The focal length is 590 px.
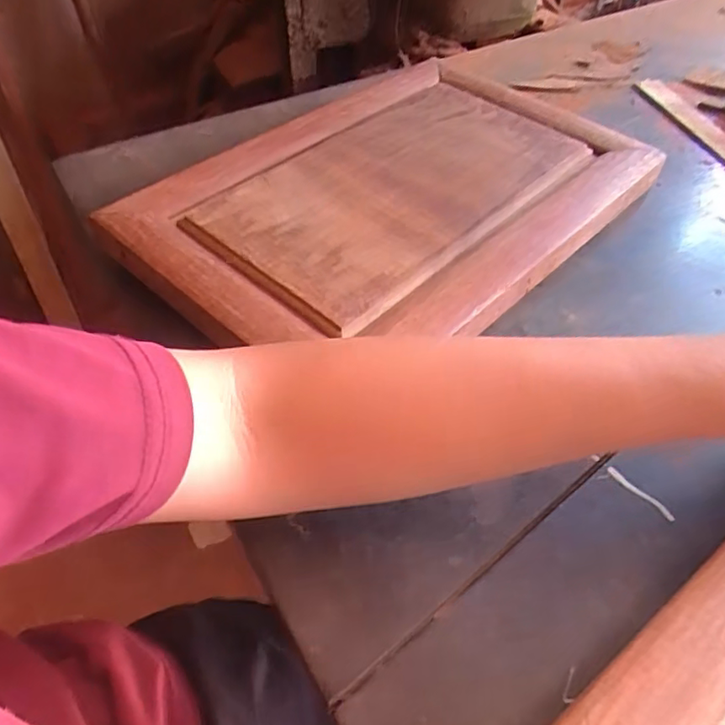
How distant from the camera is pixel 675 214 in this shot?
48.2cm

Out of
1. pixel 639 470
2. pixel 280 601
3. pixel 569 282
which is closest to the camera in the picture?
pixel 280 601

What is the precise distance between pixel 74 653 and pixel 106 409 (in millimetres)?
257

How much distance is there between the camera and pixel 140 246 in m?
0.382

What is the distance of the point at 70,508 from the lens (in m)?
0.193

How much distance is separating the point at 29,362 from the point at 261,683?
1.020ft

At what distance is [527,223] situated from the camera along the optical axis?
16.24 inches

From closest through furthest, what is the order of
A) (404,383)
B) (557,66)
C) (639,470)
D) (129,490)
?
1. (129,490)
2. (404,383)
3. (639,470)
4. (557,66)

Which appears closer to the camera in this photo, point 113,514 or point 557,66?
point 113,514

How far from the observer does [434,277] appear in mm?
376

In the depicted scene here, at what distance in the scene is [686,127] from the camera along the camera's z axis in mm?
603

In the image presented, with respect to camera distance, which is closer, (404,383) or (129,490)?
(129,490)

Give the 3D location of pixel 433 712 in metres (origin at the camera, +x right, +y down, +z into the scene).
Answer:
(0.029, 0.141, 0.239)

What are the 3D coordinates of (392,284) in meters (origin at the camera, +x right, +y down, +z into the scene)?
(0.018, -0.048, 0.364)

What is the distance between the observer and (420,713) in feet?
0.782

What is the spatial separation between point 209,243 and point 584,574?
0.289 metres

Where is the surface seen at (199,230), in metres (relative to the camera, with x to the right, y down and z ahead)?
(-0.107, -0.087, 0.392)

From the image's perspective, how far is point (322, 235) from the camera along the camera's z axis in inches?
15.25

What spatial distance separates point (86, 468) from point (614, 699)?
0.202 m

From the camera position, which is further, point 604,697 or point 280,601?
point 280,601

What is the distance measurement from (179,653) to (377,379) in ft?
0.972

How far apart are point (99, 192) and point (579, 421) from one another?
43.5 cm

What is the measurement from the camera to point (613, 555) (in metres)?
0.285
